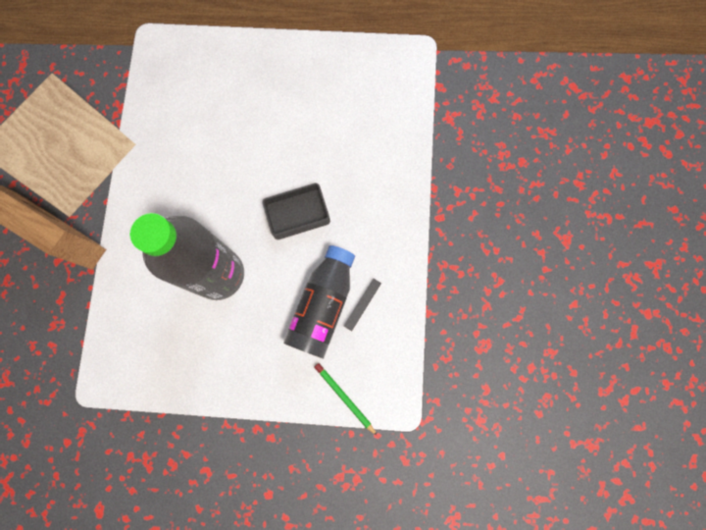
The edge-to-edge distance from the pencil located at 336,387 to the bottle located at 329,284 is 0.6 cm.
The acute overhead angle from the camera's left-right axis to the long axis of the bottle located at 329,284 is 69 deg.
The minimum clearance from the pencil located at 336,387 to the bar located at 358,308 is 4.5 cm.
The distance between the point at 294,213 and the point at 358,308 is 12.7 cm.
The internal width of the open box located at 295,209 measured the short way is 4.0 cm.
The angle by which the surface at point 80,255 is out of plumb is 0 deg.
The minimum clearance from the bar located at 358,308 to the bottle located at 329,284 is 1.0 cm.
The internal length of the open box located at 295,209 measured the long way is 6.1 cm.
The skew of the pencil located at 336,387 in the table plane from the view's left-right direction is 48 deg.
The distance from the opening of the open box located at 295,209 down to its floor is 1.6 cm.
